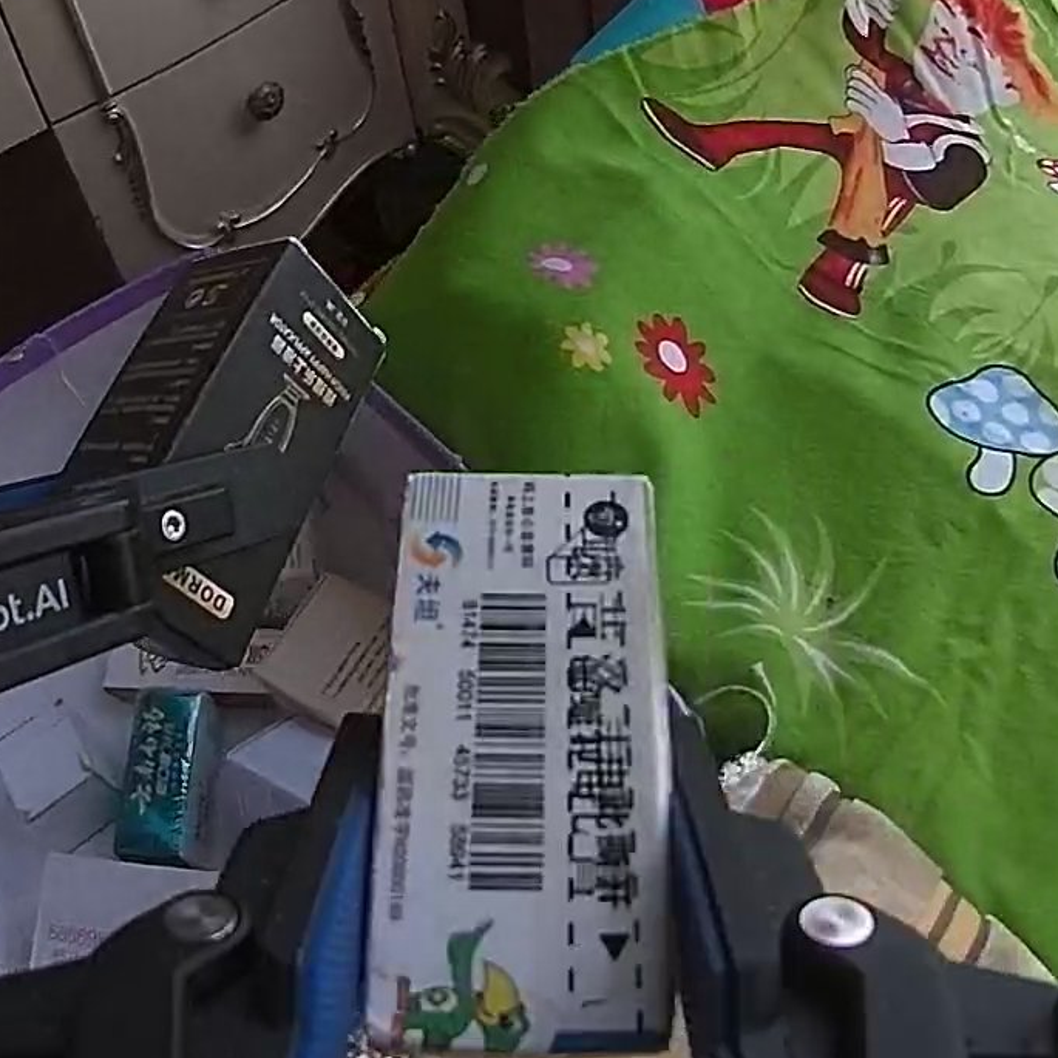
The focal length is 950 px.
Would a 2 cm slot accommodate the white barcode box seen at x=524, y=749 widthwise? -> No
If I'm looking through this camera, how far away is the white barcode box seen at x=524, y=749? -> Approximately 0.103 m
